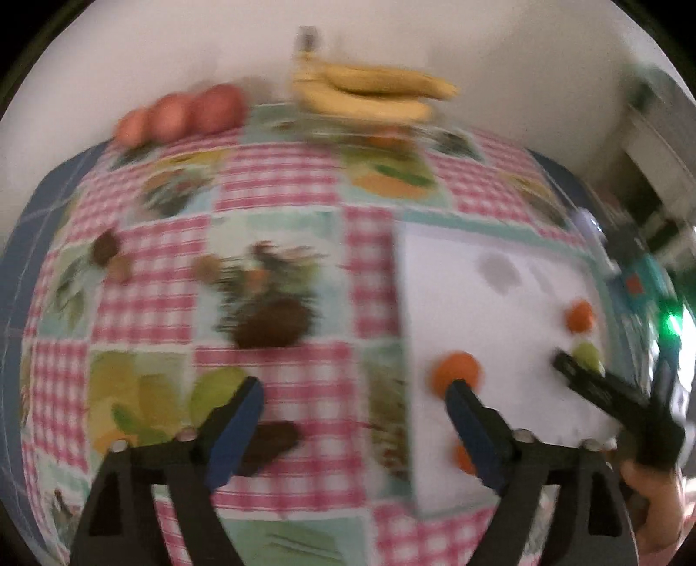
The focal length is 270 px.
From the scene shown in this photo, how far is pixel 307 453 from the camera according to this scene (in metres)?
0.16

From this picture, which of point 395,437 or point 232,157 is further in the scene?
point 232,157

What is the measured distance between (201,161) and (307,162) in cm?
13.0

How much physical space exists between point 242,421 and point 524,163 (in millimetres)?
524

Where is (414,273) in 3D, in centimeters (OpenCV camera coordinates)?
(5.2, -2.7, 21.7)

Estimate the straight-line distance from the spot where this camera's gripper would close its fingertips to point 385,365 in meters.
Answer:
0.06

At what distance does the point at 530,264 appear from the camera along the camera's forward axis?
0.25 m

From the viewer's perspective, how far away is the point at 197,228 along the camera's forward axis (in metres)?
0.21

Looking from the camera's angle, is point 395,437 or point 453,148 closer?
point 395,437

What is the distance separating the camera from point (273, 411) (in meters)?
0.17

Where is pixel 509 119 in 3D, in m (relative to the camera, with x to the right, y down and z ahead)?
(0.295, -0.350, 0.345)

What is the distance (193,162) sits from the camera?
0.796 feet

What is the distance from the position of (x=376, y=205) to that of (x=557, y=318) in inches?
8.94

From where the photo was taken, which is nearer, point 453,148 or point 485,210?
point 485,210

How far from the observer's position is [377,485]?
0.15 m

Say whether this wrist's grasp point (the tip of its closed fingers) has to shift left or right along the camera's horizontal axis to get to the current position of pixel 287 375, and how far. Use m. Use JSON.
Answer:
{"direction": "left", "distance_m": 0.045}

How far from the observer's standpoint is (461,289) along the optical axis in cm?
21.9

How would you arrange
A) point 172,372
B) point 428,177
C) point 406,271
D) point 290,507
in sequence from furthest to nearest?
point 428,177 > point 406,271 > point 172,372 > point 290,507

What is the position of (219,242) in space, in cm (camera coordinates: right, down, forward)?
(-11.6, -5.5, 20.7)

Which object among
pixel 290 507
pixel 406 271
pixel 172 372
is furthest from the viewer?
pixel 406 271

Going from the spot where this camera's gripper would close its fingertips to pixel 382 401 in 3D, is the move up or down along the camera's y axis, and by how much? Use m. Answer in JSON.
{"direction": "down", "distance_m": 0.032}

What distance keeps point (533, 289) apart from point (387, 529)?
260 mm

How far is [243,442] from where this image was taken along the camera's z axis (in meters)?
0.08

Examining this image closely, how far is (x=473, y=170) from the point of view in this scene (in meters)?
0.30

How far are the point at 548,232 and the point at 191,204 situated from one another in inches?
16.52

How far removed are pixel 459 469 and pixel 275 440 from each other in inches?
5.34

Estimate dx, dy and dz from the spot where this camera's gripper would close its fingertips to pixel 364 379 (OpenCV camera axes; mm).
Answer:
(9, 16, 53)
